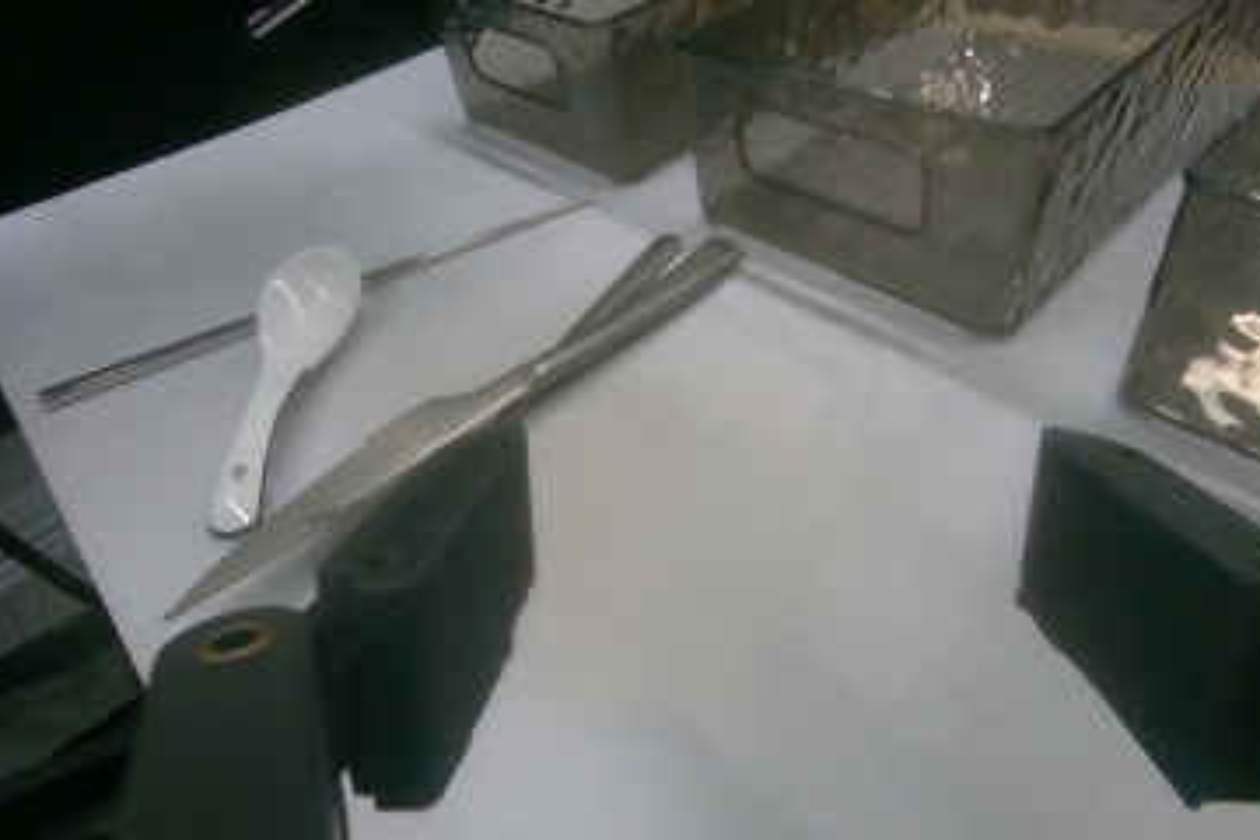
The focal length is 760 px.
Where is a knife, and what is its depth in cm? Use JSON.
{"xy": [337, 498], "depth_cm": 22.4}
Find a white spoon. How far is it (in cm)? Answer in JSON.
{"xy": [309, 295], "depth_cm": 31.3}
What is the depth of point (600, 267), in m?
0.33
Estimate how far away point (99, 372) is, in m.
0.31
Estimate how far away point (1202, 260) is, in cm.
19.5
